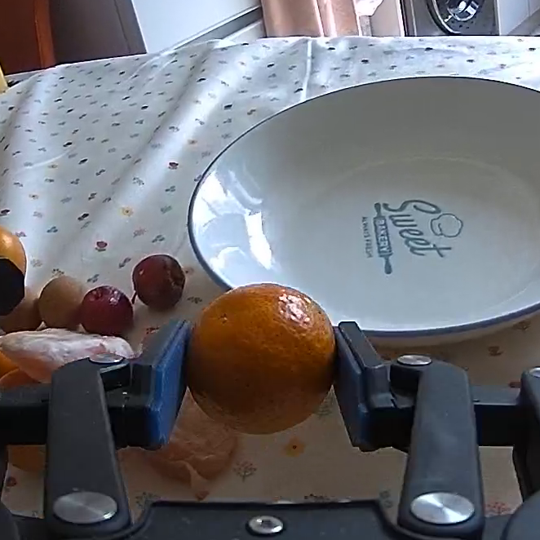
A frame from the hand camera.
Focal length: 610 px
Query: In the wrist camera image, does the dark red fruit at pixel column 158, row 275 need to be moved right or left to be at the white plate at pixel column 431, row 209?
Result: right
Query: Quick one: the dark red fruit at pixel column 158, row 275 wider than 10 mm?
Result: Yes.
